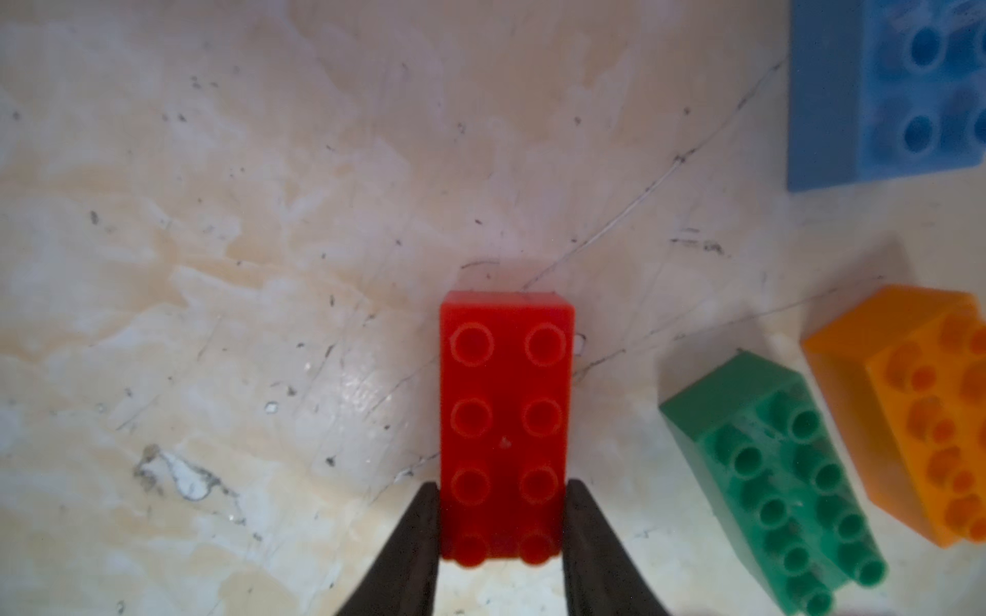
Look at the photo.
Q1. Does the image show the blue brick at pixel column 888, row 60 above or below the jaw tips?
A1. Above.

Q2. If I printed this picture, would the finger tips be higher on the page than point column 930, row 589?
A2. Yep.

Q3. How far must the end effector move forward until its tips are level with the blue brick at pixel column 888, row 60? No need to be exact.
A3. 1in.

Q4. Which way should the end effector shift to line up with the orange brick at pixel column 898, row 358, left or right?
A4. Right.

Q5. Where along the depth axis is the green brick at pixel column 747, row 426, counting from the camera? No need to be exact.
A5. 3in.

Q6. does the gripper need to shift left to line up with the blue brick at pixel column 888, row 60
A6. Nope.

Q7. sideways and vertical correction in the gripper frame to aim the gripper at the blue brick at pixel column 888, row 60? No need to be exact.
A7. Right by 3in, up by 4in.

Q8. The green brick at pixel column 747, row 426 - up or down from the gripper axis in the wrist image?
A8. Up.

